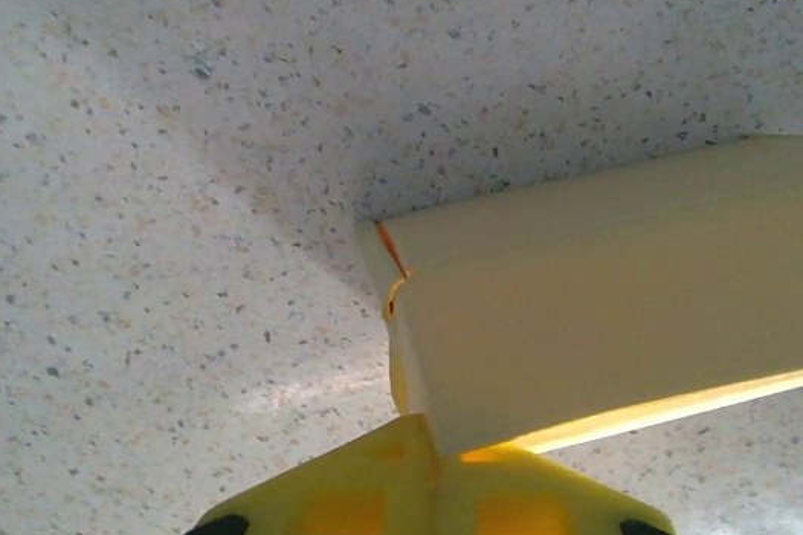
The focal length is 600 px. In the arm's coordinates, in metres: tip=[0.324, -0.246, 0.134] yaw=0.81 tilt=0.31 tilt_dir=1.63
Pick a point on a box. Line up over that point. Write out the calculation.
Box: at (654, 282)
Spot straight below the gripper: (360, 246)
Error right in the picture ~ 0.044 m
Error up in the picture ~ 0.020 m (measured parallel to the ground, though from here the point appears below the landing spot)
Picture right, in the arm's axes = (cos(yaw), sin(yaw)) = (cos(0.81), sin(0.81)) = (0.689, 0.724)
Picture up, in the arm's axes = (-sin(yaw), cos(yaw)) = (-0.724, 0.689)
Move = error right * picture right + error up * picture up = 0.044 * (0.689, 0.724) + 0.020 * (-0.724, 0.689) = (0.016, 0.046) m
Target = tip + move = (0.324, -0.246) + (0.016, 0.046) = (0.340, -0.200) m
Length of the move = sqrt(0.016**2 + 0.046**2) = 0.049 m
Lined up to begin with (within 0.02 m)? 0.049 >= 0.02, so no
